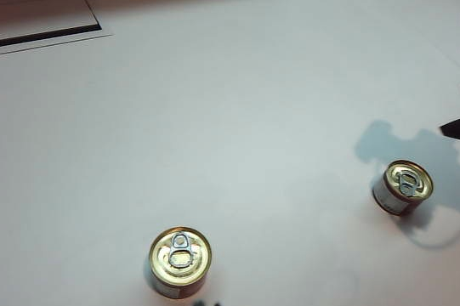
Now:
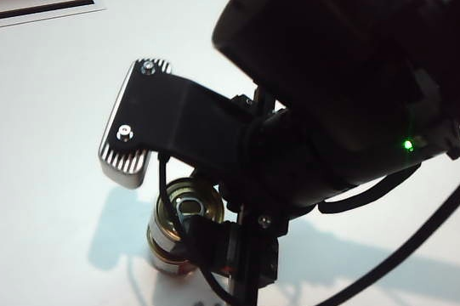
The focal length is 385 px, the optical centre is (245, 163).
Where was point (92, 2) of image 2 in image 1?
[99, 27]
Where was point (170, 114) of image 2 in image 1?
moved
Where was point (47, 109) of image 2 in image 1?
[54, 132]
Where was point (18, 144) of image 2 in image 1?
[25, 166]
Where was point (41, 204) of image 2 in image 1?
[46, 226]
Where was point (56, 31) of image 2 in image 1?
[64, 55]
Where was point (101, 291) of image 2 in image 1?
out of view
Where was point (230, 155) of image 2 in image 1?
moved
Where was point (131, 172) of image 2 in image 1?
moved
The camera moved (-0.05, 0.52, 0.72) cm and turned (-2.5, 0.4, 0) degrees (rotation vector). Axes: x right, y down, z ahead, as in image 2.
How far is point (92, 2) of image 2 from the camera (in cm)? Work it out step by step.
In image 1: (99, 27)
Lens distortion: small
Without the rotation = (99, 27) rotated by (2.5, -0.4, 0) degrees = (93, 7)
Shift in y = 7 - 2 = 5 px, too small to triangulate
Depth by eye ~ 55.3 cm
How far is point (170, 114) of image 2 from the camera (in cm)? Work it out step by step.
In image 1: it moved, so can't triangulate
Depth by eye ~ 19.7 cm
